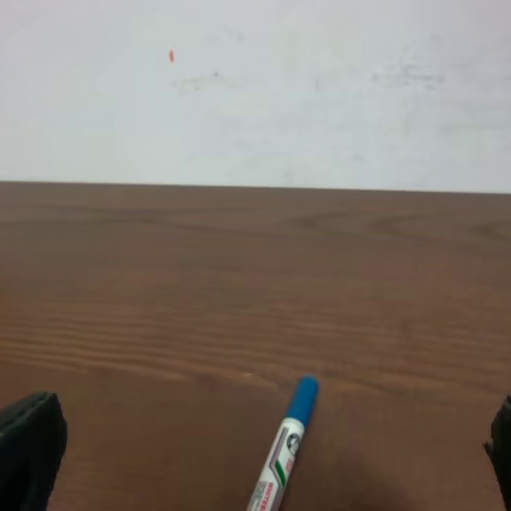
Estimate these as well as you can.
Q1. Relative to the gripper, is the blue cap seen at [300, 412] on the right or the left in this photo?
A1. right

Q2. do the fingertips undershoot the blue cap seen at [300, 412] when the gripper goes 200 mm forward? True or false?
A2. false

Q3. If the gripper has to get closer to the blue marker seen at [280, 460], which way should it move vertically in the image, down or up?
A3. down

